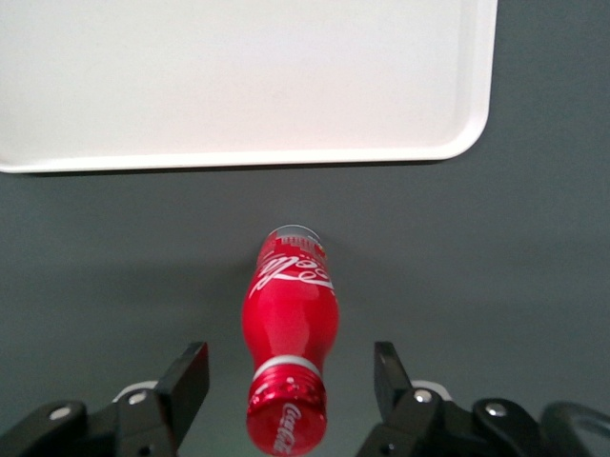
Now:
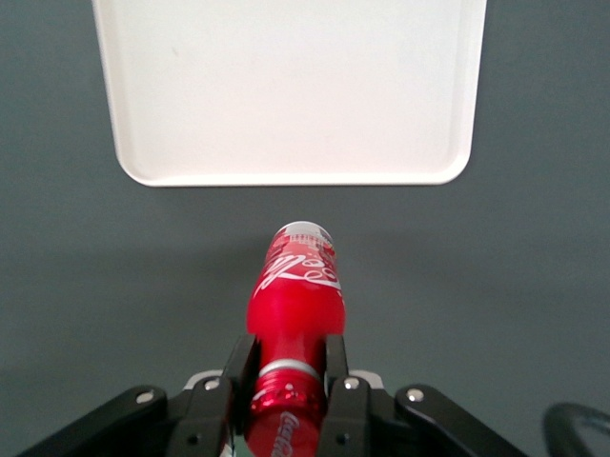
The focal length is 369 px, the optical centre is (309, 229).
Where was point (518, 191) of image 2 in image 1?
[554, 170]
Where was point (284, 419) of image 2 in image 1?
moved
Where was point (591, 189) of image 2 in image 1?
out of view
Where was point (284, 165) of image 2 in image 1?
[217, 137]
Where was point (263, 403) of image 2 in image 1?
moved
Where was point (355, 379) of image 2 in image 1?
on the gripper
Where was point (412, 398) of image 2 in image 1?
on the gripper
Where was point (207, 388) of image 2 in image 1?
on the gripper
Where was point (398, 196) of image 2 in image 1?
[387, 181]
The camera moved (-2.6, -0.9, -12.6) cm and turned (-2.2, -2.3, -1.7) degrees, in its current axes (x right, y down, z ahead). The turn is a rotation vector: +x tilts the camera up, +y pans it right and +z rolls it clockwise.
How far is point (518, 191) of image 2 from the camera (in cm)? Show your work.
Same point in image 1: (554, 170)
Lens distortion: small
With the camera's turn undone = (554, 170) rotated by (2.2, 2.3, 1.7) degrees = (580, 161)
Parallax in x = 580 - 518 = 62 px
Pixels from centre = 580 - 309 = 271 px
Depth = (focal length * move right - pixels from centre * move ahead) / parallax = (369 * (-2.6) - 271 * (-12.6)) / 62 = (-959.4 - (-3414.6)) / 62 = 2455.2 / 62 = 39.6 cm
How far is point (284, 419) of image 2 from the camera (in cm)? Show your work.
Same point in image 1: it moved, so can't triangulate
Depth ≈ 11.6 cm
